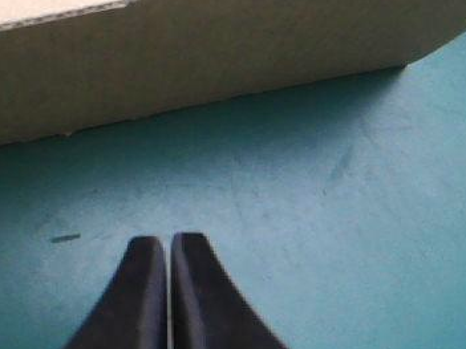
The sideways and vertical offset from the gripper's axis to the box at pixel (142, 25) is 0.2 in to the left and 1.4 in up.
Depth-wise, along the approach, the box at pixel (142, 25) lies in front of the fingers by 2.2 in.
